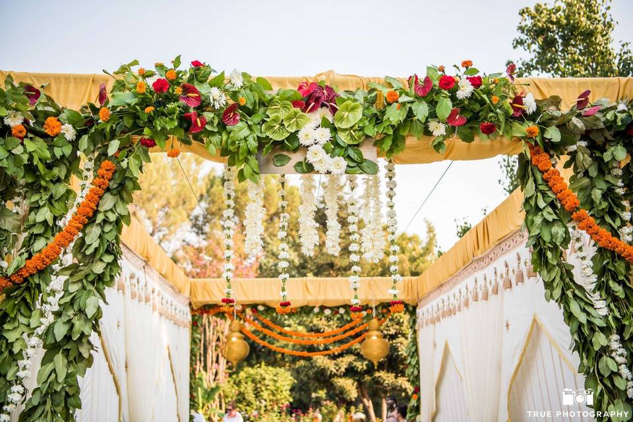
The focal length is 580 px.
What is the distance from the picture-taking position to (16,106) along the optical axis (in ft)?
10.1

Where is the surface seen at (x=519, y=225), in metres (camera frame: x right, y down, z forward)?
(1.60, 0.12, 4.54)

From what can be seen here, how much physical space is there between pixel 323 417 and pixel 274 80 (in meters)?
11.7

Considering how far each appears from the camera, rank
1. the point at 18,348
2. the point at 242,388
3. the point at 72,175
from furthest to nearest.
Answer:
the point at 242,388 → the point at 72,175 → the point at 18,348

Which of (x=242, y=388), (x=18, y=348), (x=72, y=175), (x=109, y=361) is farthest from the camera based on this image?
(x=242, y=388)

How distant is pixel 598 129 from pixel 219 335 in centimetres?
1082

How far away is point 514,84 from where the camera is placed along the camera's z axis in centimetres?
342

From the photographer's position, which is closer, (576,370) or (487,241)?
(576,370)

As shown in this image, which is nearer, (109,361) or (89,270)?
(89,270)

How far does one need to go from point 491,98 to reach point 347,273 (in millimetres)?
13324

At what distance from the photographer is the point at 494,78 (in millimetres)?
3314

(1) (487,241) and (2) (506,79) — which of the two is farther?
(1) (487,241)

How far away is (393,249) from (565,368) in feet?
5.06

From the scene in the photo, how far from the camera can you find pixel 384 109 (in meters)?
3.34

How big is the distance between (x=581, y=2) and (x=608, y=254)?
8.86m

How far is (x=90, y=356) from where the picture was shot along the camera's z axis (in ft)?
10.1

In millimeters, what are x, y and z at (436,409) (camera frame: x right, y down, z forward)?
(1618, 2664, 7777)

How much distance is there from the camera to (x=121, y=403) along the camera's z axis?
201 inches

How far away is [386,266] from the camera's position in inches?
645

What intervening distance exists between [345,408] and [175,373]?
7803mm

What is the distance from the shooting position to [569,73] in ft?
33.3

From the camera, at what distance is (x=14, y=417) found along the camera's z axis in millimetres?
3264

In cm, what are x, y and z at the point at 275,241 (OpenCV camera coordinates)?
(-120, 89, 1708)
